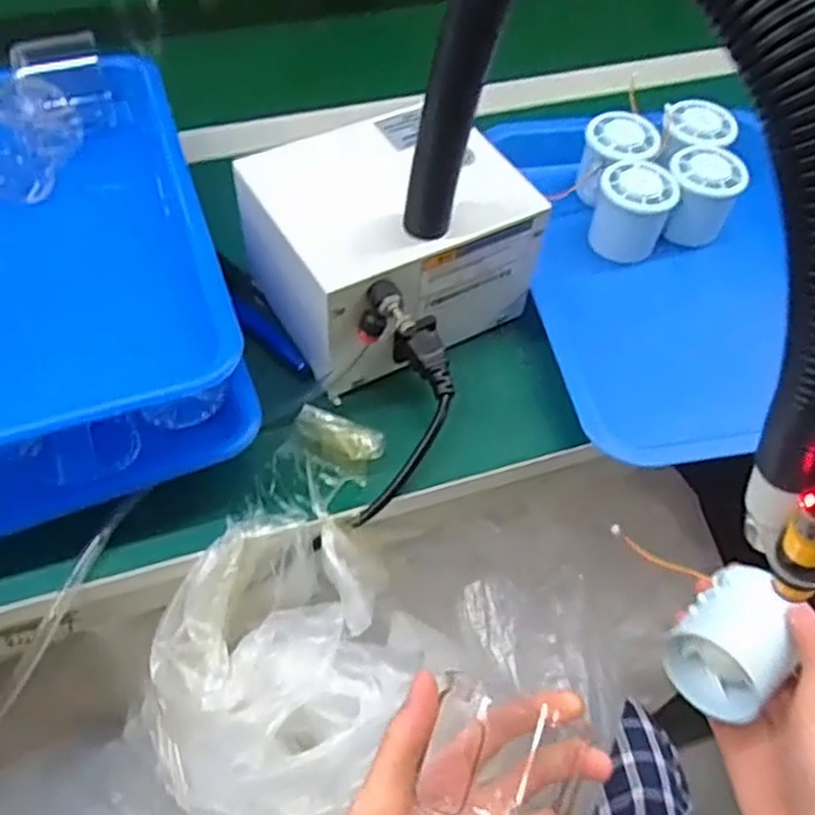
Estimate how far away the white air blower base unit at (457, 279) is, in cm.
52.2
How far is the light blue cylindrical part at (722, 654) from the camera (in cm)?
39.2
